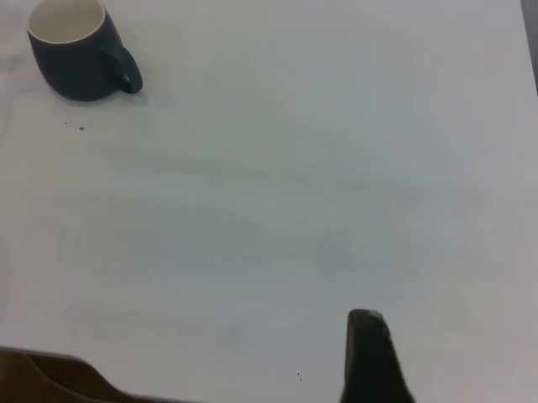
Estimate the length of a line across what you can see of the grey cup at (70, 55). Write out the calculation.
Real span: about 9.9 cm
Endpoints: (40, 71), (118, 32)
Span in the image = sqrt((118 - 40)^2 + (71 - 32)^2) = 87 px
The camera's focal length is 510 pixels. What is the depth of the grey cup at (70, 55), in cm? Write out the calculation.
Depth = focal length * real span / span in the image = 510 * 9.9 / 87 = 58.0 cm
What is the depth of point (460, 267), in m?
0.493
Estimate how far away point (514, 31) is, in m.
0.651
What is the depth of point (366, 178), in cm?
54.2
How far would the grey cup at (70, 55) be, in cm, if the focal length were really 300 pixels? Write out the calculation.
Depth = focal length * real span / span in the image = 300 * 9.9 / 87 = 34.1 cm
